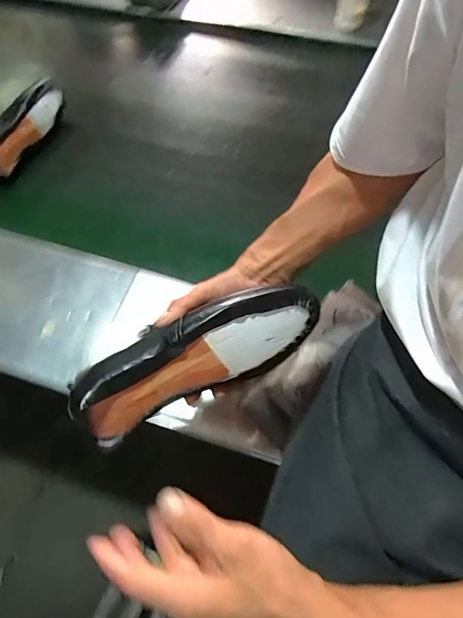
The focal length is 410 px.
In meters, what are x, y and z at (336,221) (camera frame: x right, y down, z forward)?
(0.116, -0.098, 0.444)

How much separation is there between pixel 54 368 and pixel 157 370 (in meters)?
0.346

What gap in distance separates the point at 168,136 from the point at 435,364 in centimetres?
78.7

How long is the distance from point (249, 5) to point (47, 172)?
2.379ft

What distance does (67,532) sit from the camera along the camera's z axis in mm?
1348

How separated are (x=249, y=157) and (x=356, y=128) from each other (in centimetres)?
48.7

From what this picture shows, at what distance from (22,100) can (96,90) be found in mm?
173

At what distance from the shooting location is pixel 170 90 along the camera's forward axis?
0.992 meters

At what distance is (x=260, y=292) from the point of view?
1.311ft

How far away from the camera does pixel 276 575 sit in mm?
284

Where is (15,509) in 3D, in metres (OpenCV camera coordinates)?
(-0.667, 0.615, 1.290)

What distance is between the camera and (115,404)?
38.0 centimetres

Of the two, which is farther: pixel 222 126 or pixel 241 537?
pixel 222 126

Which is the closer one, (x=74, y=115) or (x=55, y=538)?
(x=74, y=115)

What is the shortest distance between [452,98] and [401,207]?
0.157 metres

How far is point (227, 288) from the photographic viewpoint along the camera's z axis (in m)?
0.455

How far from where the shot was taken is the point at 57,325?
0.672 m

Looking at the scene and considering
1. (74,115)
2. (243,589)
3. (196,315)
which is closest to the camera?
(243,589)

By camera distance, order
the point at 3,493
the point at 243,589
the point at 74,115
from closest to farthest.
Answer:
1. the point at 243,589
2. the point at 74,115
3. the point at 3,493

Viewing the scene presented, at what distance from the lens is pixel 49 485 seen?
1355 mm

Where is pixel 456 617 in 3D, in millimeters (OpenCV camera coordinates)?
(147, 200, 270)

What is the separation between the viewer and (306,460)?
1.463ft

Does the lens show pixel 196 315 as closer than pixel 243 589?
No
